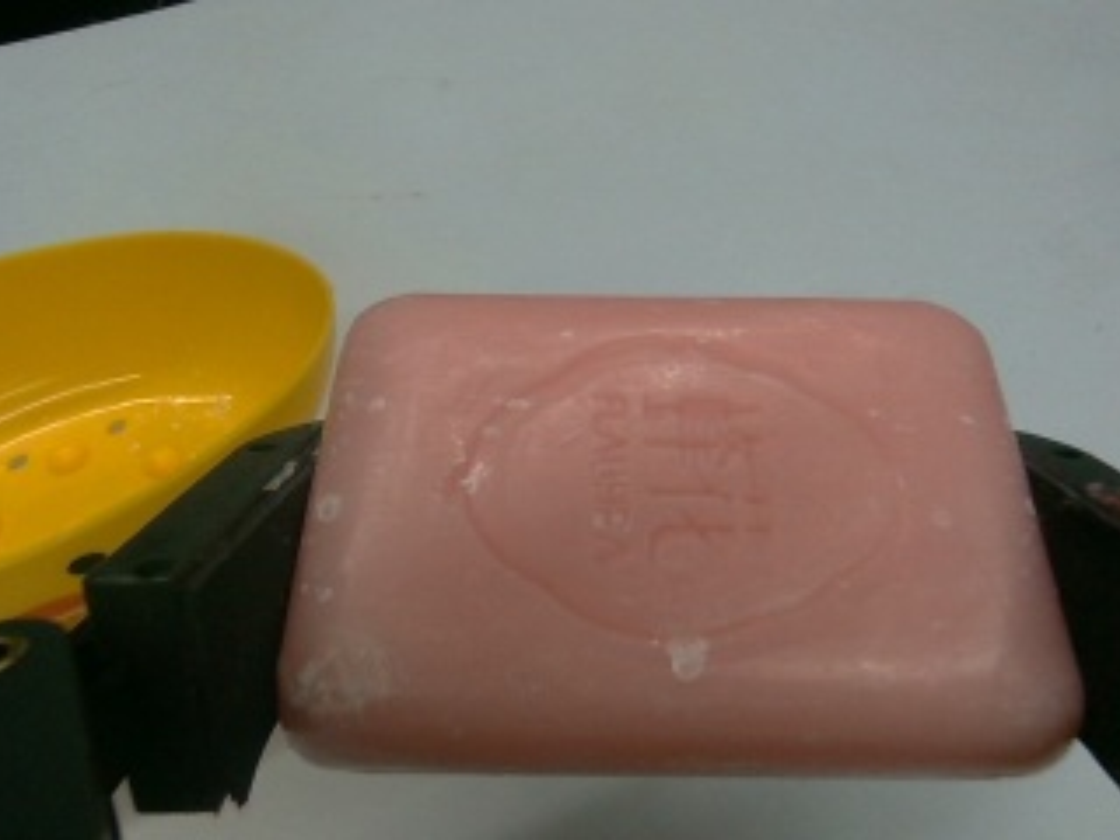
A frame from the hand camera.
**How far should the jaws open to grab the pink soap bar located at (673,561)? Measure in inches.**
1.7

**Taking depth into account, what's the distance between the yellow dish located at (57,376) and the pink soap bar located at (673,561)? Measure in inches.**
6.2

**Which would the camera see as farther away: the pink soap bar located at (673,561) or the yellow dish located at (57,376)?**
yellow dish

